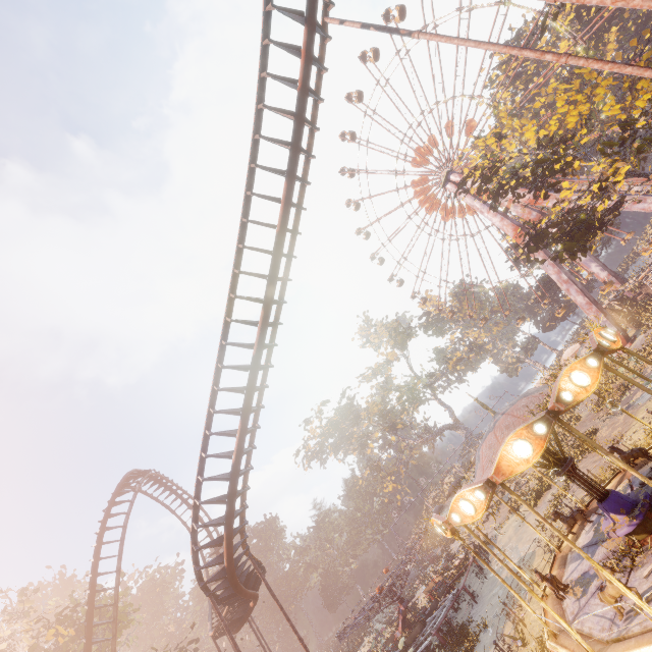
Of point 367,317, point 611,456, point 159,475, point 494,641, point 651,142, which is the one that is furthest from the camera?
point 367,317

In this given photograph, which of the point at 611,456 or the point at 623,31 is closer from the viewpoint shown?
the point at 611,456

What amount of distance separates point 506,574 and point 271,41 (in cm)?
2698

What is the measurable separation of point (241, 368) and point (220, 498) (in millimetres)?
5416

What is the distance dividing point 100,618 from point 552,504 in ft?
111

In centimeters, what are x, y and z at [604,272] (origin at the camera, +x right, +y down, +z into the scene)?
(3355, -644, 3925)

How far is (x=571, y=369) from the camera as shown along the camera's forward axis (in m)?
7.42

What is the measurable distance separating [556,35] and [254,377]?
74982 mm

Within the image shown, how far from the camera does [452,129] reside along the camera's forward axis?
4269 cm

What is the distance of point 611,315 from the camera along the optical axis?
3619 cm

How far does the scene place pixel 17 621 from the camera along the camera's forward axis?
1024 inches

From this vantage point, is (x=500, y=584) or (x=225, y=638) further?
(x=225, y=638)

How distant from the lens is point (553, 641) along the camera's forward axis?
840 cm

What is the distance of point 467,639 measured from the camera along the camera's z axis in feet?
54.0

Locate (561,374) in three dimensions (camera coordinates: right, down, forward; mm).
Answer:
(5333, 1094, 7371)

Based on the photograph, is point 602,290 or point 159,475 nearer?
point 159,475

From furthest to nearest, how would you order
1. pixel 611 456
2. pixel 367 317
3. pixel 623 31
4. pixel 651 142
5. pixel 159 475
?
pixel 367 317 > pixel 623 31 > pixel 159 475 > pixel 651 142 > pixel 611 456

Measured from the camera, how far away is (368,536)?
73.1 metres

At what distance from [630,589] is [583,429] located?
23.8 metres

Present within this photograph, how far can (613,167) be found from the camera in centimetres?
1920

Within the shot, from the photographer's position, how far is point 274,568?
3019 inches

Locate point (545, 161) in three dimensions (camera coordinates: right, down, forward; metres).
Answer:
(13.57, -10.17, 20.16)

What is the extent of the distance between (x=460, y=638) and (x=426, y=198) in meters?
47.2
